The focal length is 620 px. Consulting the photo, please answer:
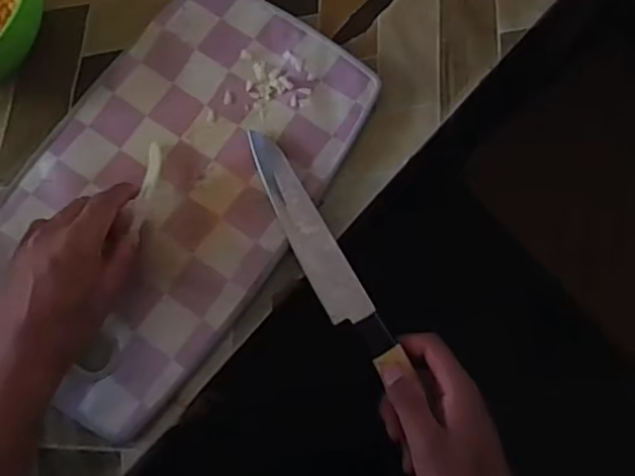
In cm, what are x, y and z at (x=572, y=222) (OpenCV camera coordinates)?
(44.6, -3.0, 106.2)

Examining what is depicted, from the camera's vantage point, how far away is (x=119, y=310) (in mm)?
493

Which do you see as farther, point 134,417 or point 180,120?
point 180,120

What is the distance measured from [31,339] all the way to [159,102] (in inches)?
8.85

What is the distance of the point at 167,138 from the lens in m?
0.52

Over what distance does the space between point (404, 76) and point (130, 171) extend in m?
0.25

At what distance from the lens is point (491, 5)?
1.767 feet

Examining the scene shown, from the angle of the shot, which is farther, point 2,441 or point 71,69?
point 71,69

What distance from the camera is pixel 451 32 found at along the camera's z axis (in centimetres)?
53.7

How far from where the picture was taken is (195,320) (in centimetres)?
49.0

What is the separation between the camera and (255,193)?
508mm

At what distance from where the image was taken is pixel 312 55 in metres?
0.52

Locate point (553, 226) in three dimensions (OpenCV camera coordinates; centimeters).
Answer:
(41.9, -2.3, 107.9)

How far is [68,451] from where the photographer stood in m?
0.49

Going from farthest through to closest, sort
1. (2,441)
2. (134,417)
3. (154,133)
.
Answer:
(154,133), (134,417), (2,441)

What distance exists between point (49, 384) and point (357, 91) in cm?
31.2

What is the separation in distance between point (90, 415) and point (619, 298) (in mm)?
909

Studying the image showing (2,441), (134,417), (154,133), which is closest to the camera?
(2,441)

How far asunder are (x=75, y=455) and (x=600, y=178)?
900 millimetres

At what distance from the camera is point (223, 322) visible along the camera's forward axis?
49.1cm

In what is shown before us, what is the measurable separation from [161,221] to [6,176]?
14.7cm

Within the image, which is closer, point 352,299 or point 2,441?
point 2,441

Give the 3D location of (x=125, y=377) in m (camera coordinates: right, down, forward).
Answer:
(-0.142, 0.101, 0.485)
